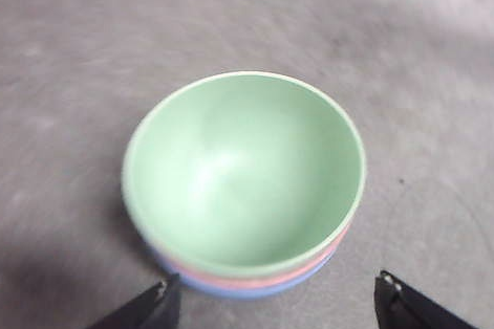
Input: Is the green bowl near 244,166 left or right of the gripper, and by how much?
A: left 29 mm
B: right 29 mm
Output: A
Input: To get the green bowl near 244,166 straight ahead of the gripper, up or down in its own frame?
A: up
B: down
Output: B
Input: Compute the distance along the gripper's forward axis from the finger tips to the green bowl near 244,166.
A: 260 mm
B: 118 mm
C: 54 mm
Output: A
